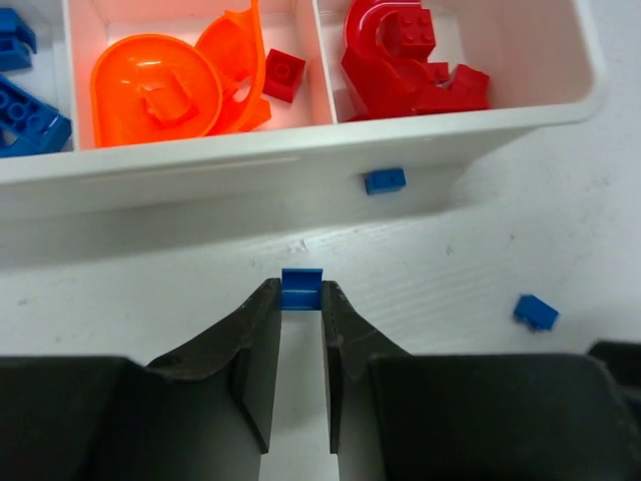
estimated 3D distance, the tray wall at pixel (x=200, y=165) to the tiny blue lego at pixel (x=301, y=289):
5.8 cm.
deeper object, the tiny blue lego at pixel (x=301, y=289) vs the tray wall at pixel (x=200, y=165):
The tiny blue lego.
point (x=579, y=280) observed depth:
18.8 cm.
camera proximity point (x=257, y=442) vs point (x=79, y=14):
Point (x=257, y=442).
